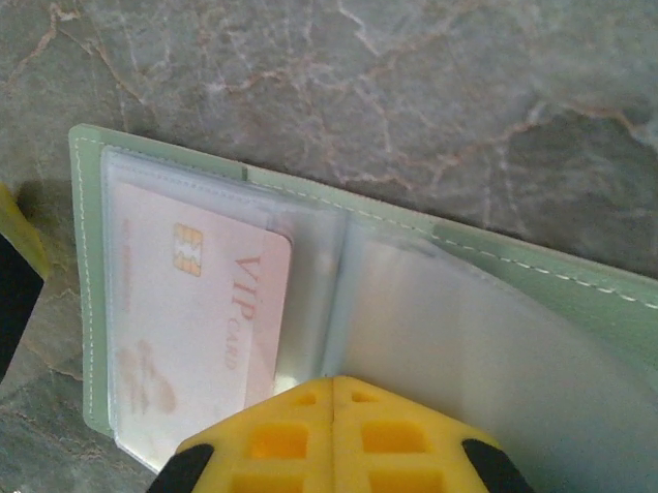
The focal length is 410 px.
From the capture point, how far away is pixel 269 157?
0.302 ft

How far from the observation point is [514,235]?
0.231ft

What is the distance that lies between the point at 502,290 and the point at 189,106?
0.084 meters

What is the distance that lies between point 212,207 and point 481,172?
0.062 metres

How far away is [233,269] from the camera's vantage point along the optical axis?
98 mm

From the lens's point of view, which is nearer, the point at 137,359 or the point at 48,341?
the point at 137,359

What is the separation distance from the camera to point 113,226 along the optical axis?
0.388 feet

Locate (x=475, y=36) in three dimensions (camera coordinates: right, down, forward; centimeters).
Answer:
(2.5, -3.5, 6.7)

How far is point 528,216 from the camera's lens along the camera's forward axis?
0.225ft

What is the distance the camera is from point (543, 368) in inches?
2.80

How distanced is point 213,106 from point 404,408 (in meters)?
0.079

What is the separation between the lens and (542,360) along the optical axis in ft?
0.233

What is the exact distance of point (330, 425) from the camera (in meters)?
0.069

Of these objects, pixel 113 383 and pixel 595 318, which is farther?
pixel 113 383

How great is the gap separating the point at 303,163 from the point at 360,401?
0.166ft

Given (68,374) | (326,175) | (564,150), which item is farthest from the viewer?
(68,374)

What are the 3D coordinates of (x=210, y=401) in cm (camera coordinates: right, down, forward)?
(-3.3, 4.3, 11.1)

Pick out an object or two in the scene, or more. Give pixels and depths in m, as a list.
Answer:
- pink VIP card (195, 319): 0.108 m
